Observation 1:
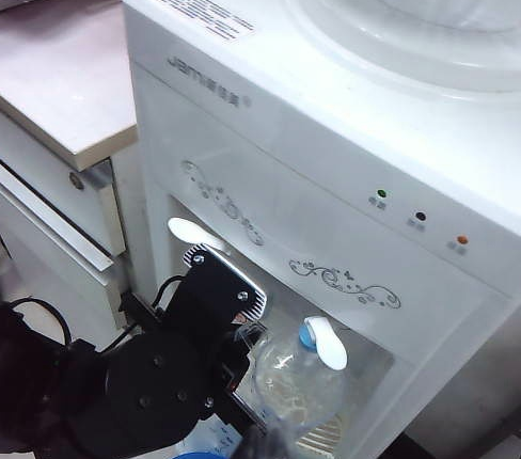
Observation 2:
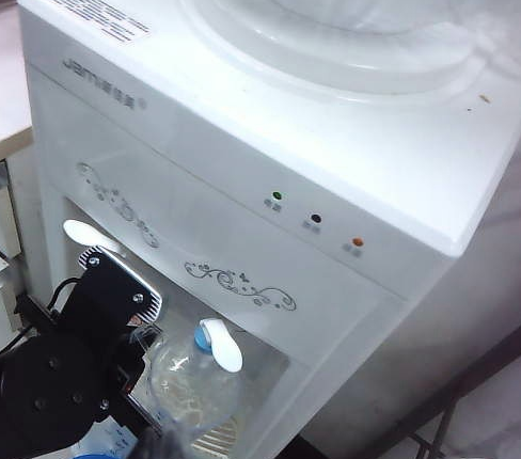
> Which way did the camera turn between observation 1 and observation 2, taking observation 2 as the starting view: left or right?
left
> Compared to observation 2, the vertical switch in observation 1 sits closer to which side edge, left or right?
right
